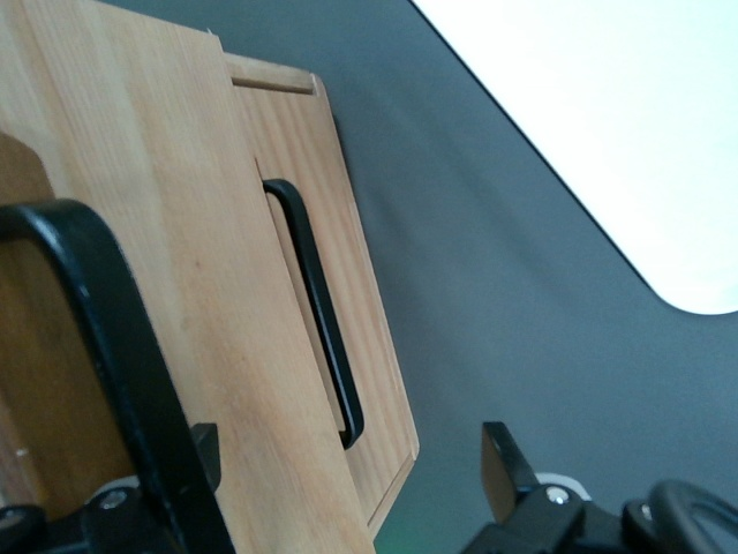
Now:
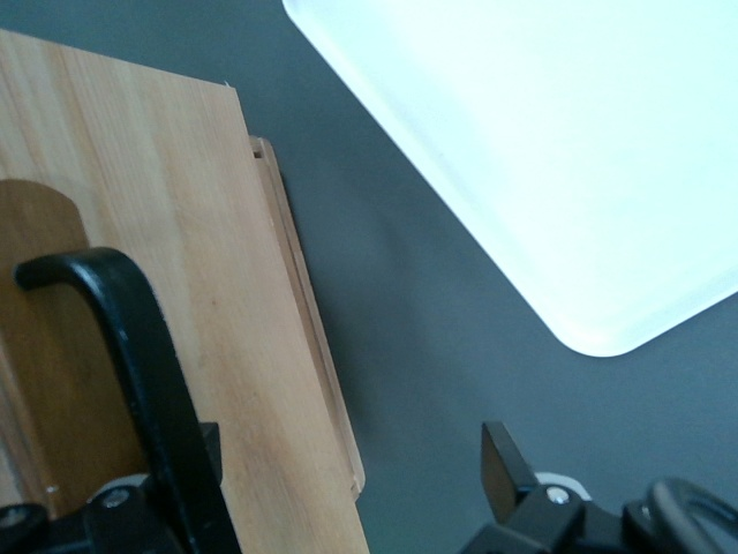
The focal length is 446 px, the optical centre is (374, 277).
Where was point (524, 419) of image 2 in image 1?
[605, 382]
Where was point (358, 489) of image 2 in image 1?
[412, 456]
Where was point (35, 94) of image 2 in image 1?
out of view
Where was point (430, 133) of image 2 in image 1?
[514, 62]
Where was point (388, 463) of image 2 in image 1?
[446, 429]
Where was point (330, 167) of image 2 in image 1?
[392, 107]
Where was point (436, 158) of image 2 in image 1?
[520, 92]
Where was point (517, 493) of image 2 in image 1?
on the gripper
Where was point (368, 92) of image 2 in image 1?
[441, 17]
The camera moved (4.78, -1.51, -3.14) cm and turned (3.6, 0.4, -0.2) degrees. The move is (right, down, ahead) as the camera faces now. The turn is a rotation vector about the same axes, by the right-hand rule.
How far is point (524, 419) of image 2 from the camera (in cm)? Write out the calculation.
Same point in image 1: (605, 382)
Lens distortion: small
Corrected for the turn = (605, 382) rotated by (-3.6, -0.4, 0.2) degrees = (605, 412)
Shift in x = 605 - 524 = 81 px
Pixels from centre = 605 - 374 = 231 px
Depth = (focal length * move right - pixels from centre * move ahead) / shift = (446 * 4.78 - 231 * (-3.14)) / 81 = (2131.88 - (-725.34)) / 81 = 2857.22 / 81 = 35.3 cm
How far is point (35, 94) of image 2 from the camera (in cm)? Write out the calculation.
Same point in image 1: out of view, so can't triangulate
Estimated depth ~ 12.8 cm
